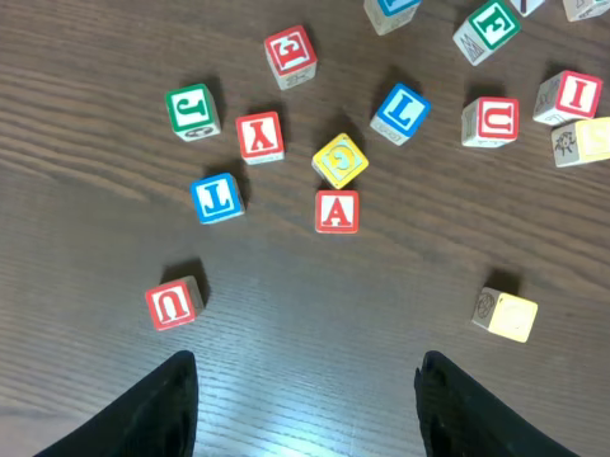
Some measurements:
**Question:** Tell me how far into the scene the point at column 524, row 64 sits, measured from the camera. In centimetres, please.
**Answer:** The distance from the camera to the point at column 524, row 64 is 32.9 centimetres.

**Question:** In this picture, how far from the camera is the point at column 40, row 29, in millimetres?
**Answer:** From the lens, the point at column 40, row 29 is about 321 millimetres away.

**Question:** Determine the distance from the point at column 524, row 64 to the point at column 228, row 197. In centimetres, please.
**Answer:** A straight line from the point at column 524, row 64 to the point at column 228, row 197 would be 25.8 centimetres long.

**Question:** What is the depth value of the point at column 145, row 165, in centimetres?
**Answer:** The range from the camera to the point at column 145, row 165 is 32.3 centimetres.

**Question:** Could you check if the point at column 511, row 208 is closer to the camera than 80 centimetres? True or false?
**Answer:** True.

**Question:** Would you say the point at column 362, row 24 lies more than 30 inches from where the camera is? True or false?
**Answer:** False.

